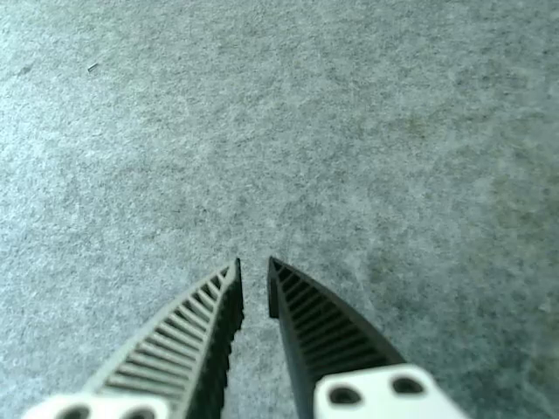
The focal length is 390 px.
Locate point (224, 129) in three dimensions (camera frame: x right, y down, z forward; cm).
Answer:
(-2.9, -4.5, 21.5)

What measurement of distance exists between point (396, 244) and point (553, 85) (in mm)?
104

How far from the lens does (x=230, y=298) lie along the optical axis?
10.9cm

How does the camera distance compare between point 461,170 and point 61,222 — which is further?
point 61,222

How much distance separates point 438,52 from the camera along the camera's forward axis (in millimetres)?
202

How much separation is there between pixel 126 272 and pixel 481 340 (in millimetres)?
156

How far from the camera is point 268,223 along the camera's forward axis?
184mm

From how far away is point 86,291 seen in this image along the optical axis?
0.192 m

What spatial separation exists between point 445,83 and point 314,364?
6.40 inches

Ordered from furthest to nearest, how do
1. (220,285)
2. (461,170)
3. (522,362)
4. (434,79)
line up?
(434,79)
(461,170)
(522,362)
(220,285)

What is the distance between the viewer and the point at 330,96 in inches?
8.16

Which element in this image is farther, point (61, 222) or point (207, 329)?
point (61, 222)

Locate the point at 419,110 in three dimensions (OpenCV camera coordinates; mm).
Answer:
(68, -49, 190)

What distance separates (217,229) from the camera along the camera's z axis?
190mm

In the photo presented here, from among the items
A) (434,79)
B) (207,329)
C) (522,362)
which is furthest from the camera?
(434,79)

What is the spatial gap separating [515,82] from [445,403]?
0.556 ft

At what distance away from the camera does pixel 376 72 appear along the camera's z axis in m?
0.206

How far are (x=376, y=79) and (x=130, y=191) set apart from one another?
143mm

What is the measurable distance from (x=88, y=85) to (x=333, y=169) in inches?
6.96

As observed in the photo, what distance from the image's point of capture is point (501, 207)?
0.162 m

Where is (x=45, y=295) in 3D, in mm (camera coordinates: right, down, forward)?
(-116, 42, 197)

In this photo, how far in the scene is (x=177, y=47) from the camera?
0.828ft

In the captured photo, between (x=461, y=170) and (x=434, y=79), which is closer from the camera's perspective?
(x=461, y=170)
